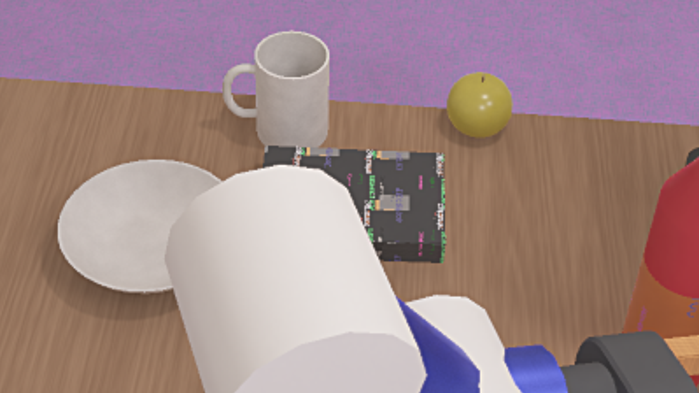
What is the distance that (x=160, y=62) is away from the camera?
105.65 inches

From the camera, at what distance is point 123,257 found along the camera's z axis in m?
1.404

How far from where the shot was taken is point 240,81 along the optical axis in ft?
8.698

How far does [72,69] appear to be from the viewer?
8.732ft

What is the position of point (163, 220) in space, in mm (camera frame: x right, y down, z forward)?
(-195, 25, 1440)

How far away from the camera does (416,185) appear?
1448 mm

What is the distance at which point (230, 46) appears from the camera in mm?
2723

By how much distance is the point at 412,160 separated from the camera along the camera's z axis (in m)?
1.474

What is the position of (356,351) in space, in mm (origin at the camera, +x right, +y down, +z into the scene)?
(4, 76, 659)

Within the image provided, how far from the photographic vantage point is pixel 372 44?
2.741 m

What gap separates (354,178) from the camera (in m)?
1.453

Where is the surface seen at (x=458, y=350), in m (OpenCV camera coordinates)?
(0.067, 0.094, 0.826)
